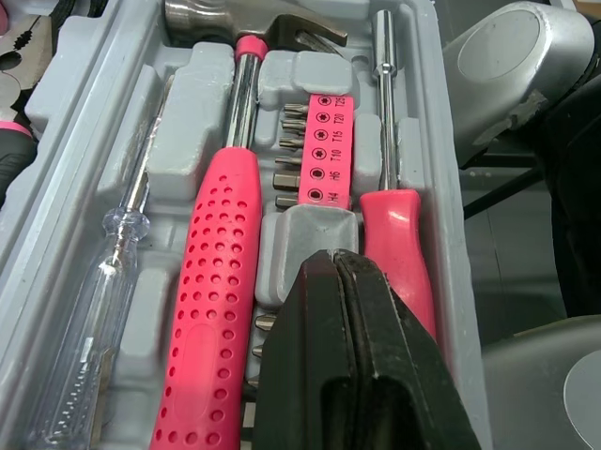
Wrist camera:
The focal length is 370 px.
**Estimate the camera's range to the pink screwdriver at (x=399, y=244). Give it in millimetres. Just the number.**
109

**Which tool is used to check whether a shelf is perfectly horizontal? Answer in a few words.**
A spirit level

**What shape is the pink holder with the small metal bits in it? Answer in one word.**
Rectangular

**Please report the distance between the lens and the hammer at (x=217, y=282). Give it in millimetres. Just the number.**
100

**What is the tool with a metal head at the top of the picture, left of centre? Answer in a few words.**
A claw hammer

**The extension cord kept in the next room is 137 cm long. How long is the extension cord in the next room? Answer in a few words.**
137 cm

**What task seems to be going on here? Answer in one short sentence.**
A gripper seems to be reaching into a tool kit to pick up a tool.

